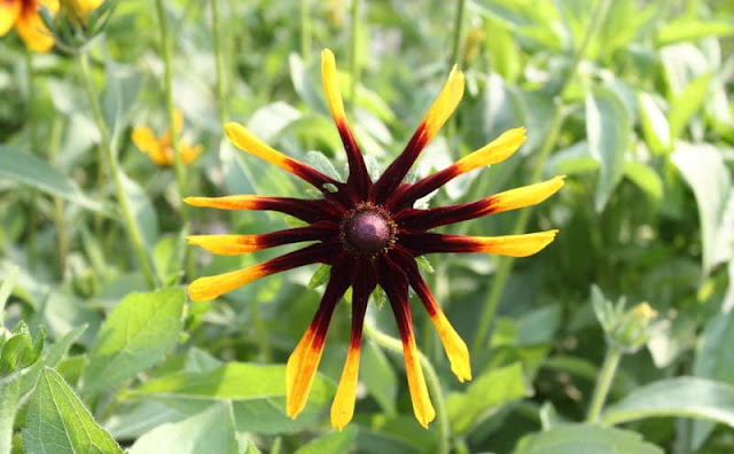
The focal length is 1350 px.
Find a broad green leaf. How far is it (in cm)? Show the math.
Location: (243, 394)
Edges: (131, 390), (328, 404)
Span in the image = sqrt((328 - 131)^2 + (404 - 390)^2) = 197 px
Actual span: about 5.8 cm
Depth = focal length * actual span / span in the image = 1350 * 5.8 / 197 = 39.7 cm
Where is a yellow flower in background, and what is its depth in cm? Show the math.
Location: (165, 143)
Edges: (133, 138), (201, 149)
Span in the image = sqrt((201 - 133)^2 + (149 - 138)^2) = 69 px
Actual span: about 3.0 cm
Depth = focal length * actual span / span in the image = 1350 * 3.0 / 69 = 58.7 cm
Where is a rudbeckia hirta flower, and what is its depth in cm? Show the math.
Location: (368, 242)
Edges: (193, 297), (523, 135)
Span in the image = sqrt((523 - 193)^2 + (297 - 135)^2) = 368 px
Actual span: about 9.6 cm
Depth = focal length * actual span / span in the image = 1350 * 9.6 / 368 = 35.2 cm
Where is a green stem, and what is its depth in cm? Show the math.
Location: (116, 171)
Edges: (79, 54), (150, 288)
Span in the image = sqrt((150 - 79)^2 + (288 - 54)^2) = 245 px
Actual span: about 8.2 cm
Depth = focal length * actual span / span in the image = 1350 * 8.2 / 245 = 45.2 cm
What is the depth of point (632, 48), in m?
0.55
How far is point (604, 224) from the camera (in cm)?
59.0
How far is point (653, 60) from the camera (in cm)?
55.0
